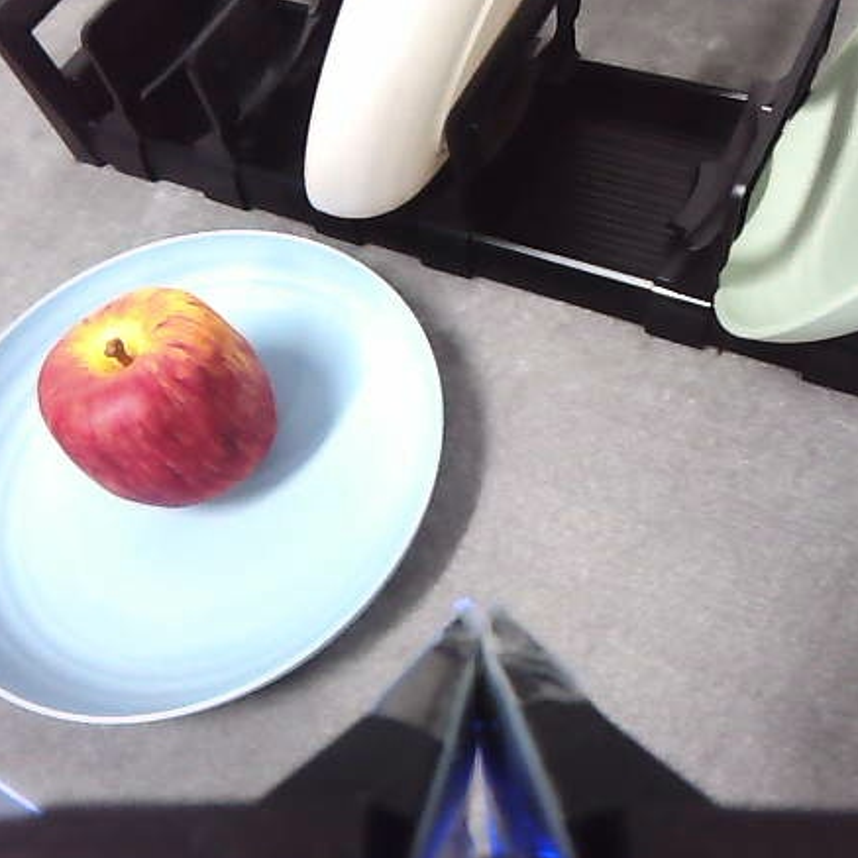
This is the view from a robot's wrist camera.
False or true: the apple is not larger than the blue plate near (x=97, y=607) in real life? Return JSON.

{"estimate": "true"}

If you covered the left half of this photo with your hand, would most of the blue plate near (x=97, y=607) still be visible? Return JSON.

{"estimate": "no"}

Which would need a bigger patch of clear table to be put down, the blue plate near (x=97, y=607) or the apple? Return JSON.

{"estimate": "the blue plate"}

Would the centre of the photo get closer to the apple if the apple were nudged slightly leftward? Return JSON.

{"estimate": "no"}

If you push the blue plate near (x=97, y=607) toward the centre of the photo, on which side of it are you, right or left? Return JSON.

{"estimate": "left"}

